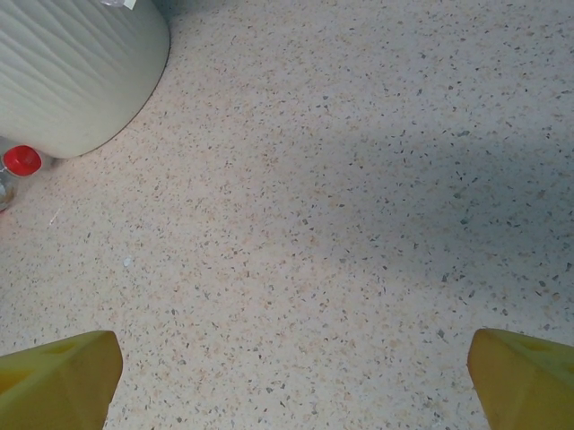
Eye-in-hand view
**what's the side-to-side gap from the fingers to the small bottle
Answer in a sentence.**
To be in line with the small bottle, the fingertips should slide 28.0 cm to the left.

